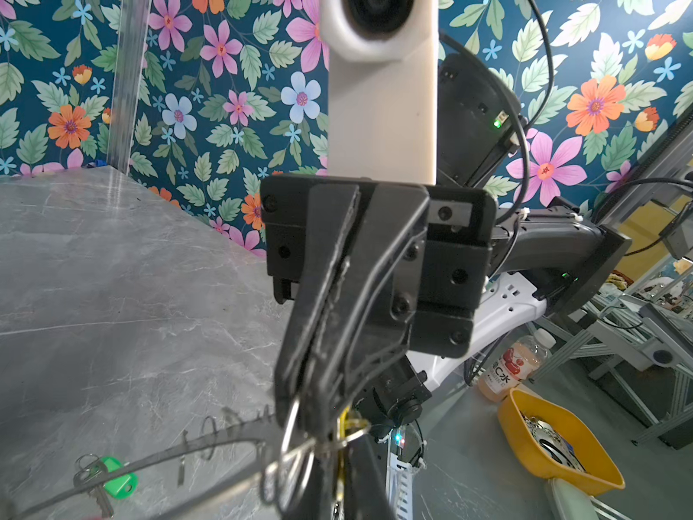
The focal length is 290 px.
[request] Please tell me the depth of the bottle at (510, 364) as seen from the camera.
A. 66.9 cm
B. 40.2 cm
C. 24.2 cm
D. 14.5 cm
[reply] A
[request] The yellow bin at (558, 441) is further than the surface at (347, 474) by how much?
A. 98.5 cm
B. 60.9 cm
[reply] B
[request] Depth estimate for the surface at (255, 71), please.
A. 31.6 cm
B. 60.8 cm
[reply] B
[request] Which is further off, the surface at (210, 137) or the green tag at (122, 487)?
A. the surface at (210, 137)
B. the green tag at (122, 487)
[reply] A
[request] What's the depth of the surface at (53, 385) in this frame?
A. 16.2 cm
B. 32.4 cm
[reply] B
